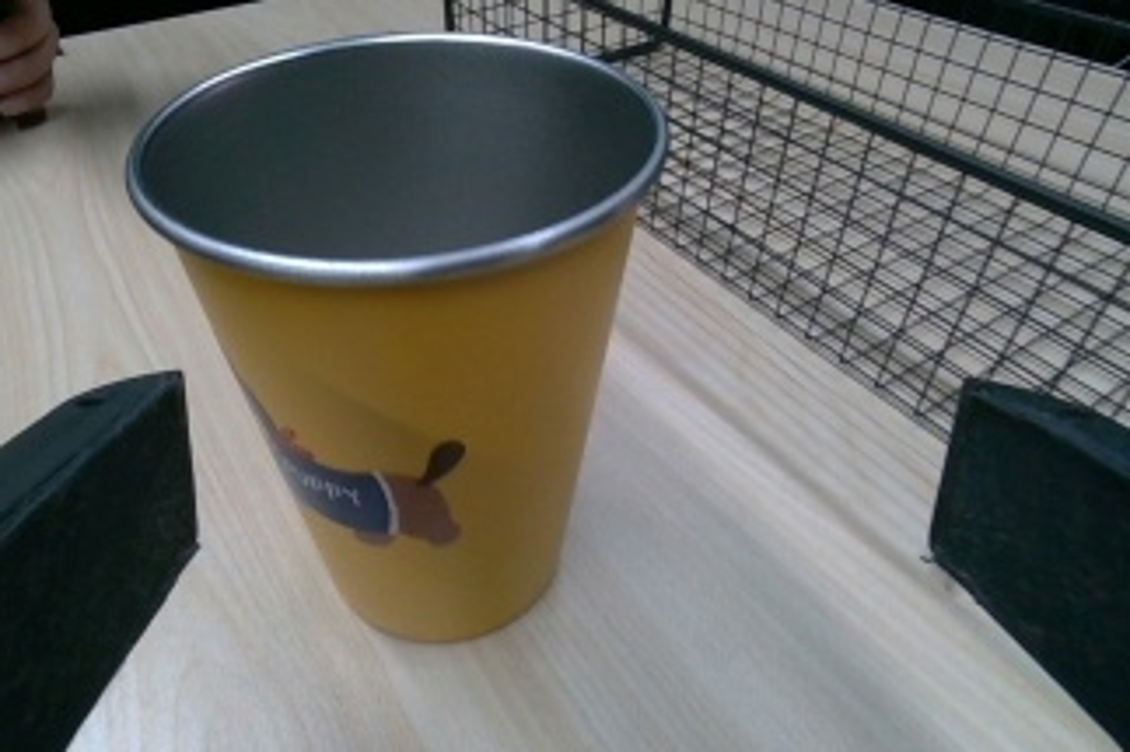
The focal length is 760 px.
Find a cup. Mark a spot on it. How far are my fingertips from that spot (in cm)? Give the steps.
Where the fingertips would meet: at (545, 383), depth ≈ 11.2 cm
Cup: at (390, 183), depth ≈ 16.9 cm
Forward = object depth − fingertip depth = 16.9 − 11.2 = 5.7 cm
Right of the fingertips ≈ -3.0 cm
Down from the fingertips ≈ -4.1 cm
Straight-line distance = √(forward² + right² + down²) = √(5.7² + (-3.0)² + (-4.1)²) = 7.6 cm
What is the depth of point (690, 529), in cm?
19.5
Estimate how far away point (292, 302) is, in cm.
9.9
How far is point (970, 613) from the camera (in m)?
0.174
